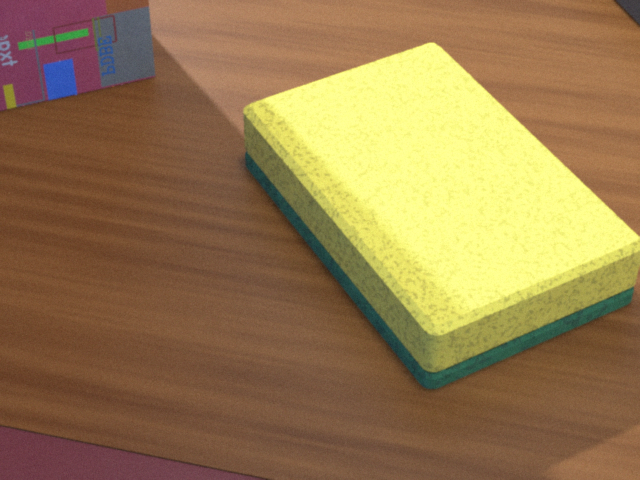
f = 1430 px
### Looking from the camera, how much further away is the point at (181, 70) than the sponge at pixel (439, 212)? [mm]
87

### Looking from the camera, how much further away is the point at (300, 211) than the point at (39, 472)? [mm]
55

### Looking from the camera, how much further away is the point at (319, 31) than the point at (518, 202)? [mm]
101

